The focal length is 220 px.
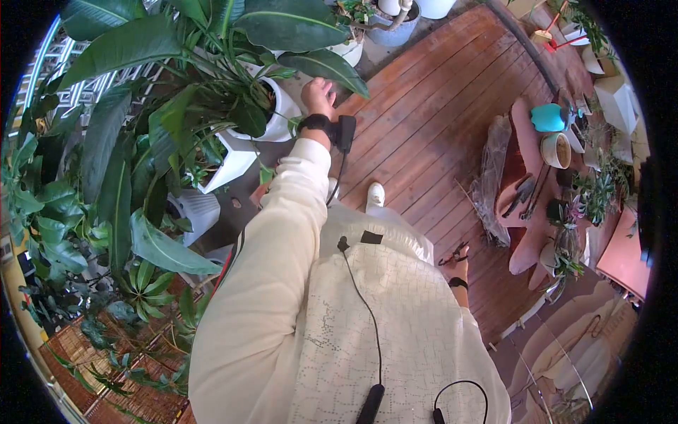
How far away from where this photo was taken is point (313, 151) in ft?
1.092

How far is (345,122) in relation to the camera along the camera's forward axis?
37.1cm

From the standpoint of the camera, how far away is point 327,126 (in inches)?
14.48

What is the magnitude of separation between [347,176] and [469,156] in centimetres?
81.4

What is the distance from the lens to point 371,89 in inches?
46.33

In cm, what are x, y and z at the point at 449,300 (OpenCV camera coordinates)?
(19.4, 13.8, 27.7)

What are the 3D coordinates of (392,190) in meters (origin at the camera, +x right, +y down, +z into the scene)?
(0.414, -0.133, 1.290)

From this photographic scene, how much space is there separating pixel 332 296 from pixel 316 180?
0.578 ft

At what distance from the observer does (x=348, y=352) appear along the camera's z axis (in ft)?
0.547

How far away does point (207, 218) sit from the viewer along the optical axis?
4.389 feet

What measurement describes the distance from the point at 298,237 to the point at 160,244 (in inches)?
12.23

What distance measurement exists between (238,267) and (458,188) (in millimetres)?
1391

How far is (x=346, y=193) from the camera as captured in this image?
1333 mm

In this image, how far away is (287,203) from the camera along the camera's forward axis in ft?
0.919

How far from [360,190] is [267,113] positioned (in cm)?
74.0

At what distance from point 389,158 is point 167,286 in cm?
133.2

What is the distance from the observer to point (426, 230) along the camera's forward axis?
129.7 centimetres

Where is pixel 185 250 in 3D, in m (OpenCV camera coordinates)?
(-0.286, 0.079, 0.372)
